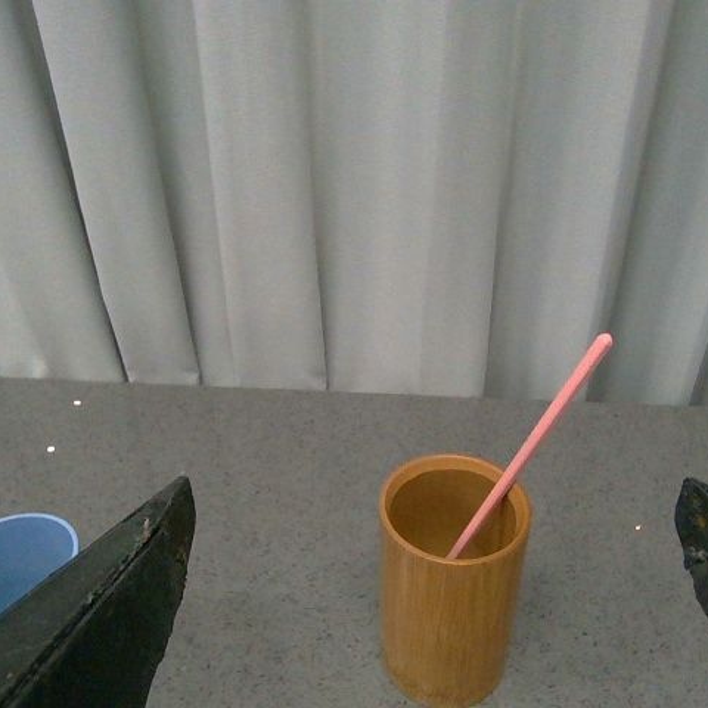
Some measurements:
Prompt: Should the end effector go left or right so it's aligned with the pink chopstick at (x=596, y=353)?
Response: right

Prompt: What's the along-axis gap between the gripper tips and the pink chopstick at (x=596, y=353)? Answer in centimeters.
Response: 18.6 cm

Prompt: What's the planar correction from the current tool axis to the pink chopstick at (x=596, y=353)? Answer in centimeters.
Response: right: 10.4 cm and down: 7.7 cm

